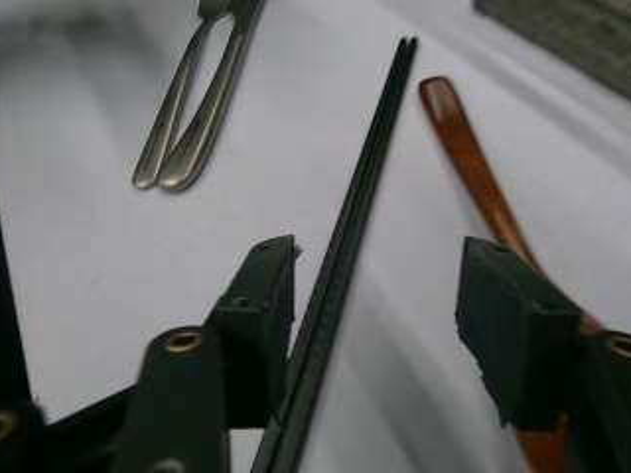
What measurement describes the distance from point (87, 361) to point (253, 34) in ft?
0.639

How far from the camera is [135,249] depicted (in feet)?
0.609

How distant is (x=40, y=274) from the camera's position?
0.188 meters

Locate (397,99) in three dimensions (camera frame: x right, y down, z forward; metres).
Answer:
(0.038, -0.064, 0.199)

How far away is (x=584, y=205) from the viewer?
0.154 m

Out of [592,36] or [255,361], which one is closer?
[255,361]

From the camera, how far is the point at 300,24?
0.249m

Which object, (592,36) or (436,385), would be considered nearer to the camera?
(436,385)

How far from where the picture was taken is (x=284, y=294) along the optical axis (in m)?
0.085

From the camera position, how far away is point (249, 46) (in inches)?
9.74

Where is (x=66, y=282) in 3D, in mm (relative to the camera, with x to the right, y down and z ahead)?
(-104, 19, 183)

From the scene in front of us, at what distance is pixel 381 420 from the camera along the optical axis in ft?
0.427

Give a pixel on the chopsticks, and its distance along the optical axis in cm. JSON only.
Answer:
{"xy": [351, 237], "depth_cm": 16.5}

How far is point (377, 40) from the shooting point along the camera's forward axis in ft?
0.751

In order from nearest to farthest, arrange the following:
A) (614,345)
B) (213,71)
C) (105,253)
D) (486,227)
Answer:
(614,345)
(486,227)
(105,253)
(213,71)

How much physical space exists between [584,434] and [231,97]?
8.28 inches

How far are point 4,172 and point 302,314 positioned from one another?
0.603 ft

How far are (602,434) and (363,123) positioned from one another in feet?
0.532

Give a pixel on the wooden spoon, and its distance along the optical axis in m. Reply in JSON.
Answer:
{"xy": [474, 166], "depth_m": 0.164}
